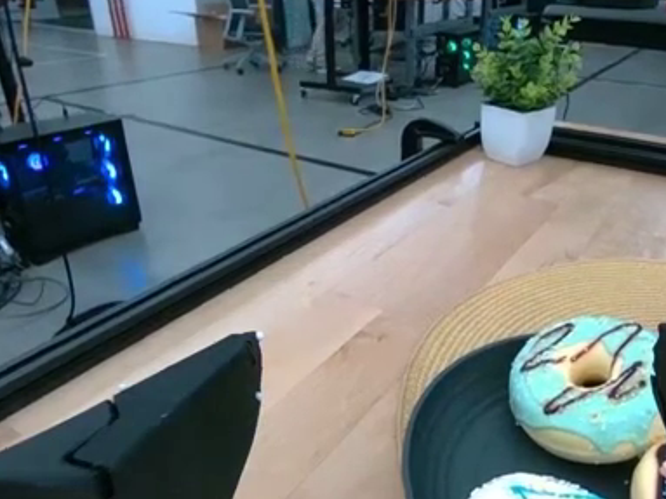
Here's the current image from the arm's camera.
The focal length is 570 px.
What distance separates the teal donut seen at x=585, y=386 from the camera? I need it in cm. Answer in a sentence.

Measured from the camera, the teal donut seen at x=585, y=386 is 27.0 cm away.

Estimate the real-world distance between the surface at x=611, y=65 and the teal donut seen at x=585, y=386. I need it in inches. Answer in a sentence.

As the crow flies, the surface at x=611, y=65 to the teal donut seen at x=585, y=386 is 210.2 in.

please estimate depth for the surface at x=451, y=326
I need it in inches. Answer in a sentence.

Seen from the camera, the surface at x=451, y=326 lies at a depth of 14.8 in.

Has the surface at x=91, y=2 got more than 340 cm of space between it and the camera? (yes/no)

Yes.

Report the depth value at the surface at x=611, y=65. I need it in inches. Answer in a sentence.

From where the picture was taken, the surface at x=611, y=65 is about 186.7 in away.

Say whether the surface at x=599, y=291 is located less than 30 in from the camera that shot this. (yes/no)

Yes.

